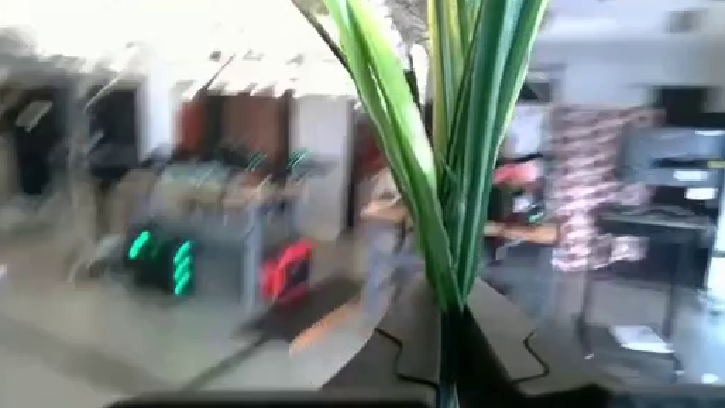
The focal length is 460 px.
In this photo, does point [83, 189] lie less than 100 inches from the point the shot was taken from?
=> no
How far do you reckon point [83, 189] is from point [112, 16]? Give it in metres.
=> 1.521 metres
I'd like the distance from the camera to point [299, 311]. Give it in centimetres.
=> 356.6 centimetres
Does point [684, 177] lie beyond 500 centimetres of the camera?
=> no
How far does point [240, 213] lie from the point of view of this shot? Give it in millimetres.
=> 3618 millimetres
